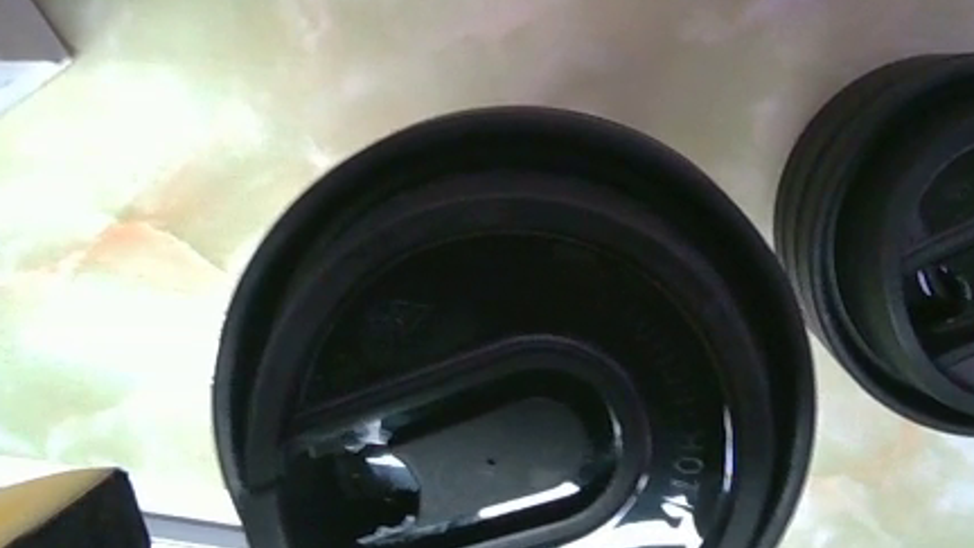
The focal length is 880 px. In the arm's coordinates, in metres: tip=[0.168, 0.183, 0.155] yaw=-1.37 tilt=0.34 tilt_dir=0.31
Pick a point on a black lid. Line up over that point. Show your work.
Black lid: at (515, 458)
Spot straight below the gripper: (580, 417)
Gap right in the image ≈ -0.009 m
Gap up in the image ≈ -0.005 m
Image right, in the arm's axes = (cos(yaw), sin(yaw)) = (cos(-1.37), sin(-1.37)) = (0.199, -0.980)
Image up, in the arm's axes = (-sin(yaw), cos(yaw)) = (0.980, 0.199)
Move = gap right × image right + gap up × image up = -0.009 × (0.199, -0.980) + (-0.005) × (0.980, 0.199) = (-0.007, 0.008) m
Goal = tip + move = (0.168, 0.183) + (-0.007, 0.008) = (0.161, 0.191) m
Distance to move = √((-0.007)² + 0.008²) = 0.011 m
Already lined up (within 0.02 m)? 0.011 < 0.02, so yes
